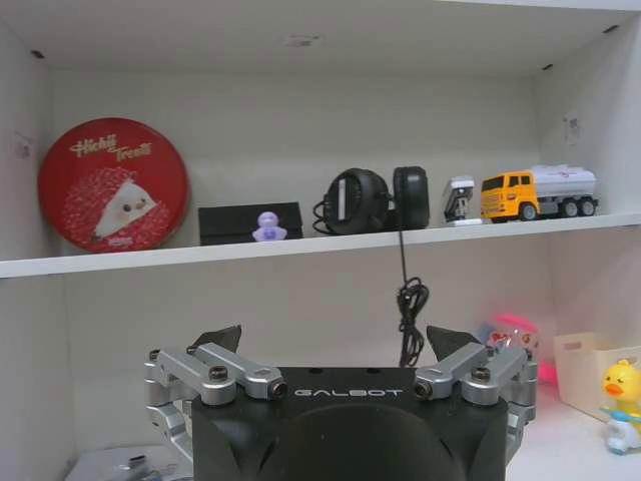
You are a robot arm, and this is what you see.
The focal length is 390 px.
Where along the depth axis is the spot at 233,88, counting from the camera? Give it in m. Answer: Looks like 0.718 m.
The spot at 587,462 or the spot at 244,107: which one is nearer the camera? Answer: The spot at 587,462 is closest.
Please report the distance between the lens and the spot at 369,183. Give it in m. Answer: Roughly 0.540 m from the viewpoint.
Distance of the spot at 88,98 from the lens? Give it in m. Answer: I'd say 0.666 m.
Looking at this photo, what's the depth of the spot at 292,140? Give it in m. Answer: It's 0.740 m away.
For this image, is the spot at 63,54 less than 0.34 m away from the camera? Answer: No
